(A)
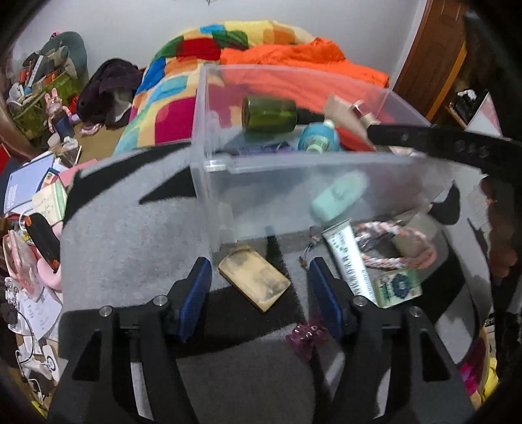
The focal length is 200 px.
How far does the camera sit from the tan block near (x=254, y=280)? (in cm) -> About 11.0 cm from the camera.
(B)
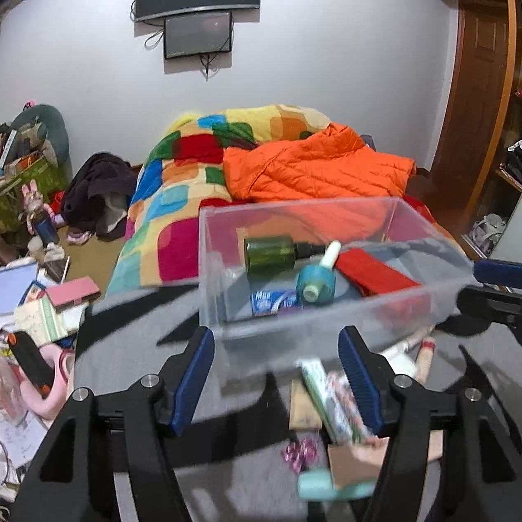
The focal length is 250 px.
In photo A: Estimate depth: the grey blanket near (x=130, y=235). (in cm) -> Somewhere near 12.0 cm.
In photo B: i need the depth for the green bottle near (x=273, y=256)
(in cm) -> Maybe 27.4 cm.
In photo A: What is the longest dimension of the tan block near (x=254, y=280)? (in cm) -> Best guess, 4.0 cm.
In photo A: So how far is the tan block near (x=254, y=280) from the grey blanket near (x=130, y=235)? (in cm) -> They're about 9.3 cm apart.
